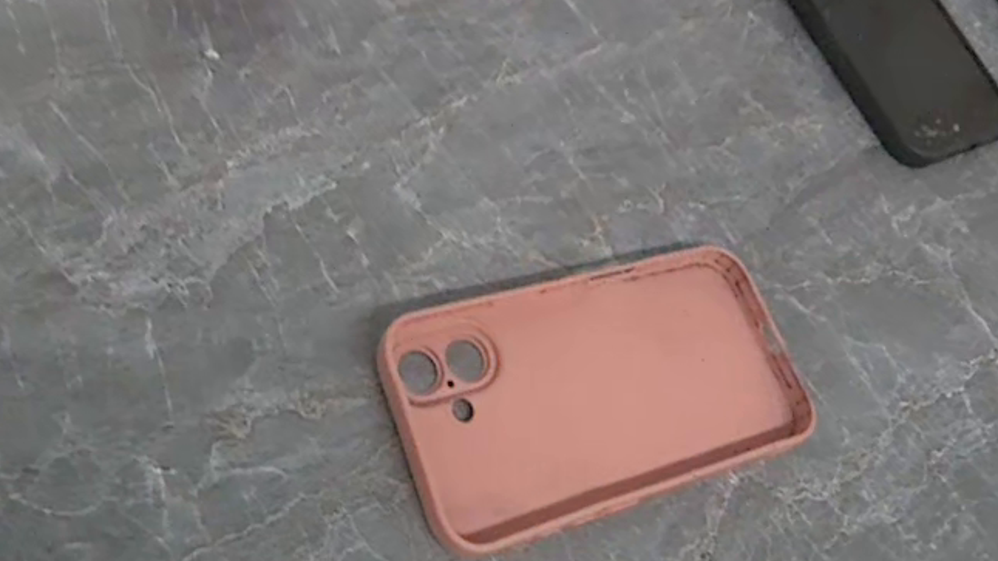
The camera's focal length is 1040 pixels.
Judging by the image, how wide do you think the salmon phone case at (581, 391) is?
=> 77 millimetres
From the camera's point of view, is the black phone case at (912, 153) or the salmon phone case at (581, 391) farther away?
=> the black phone case
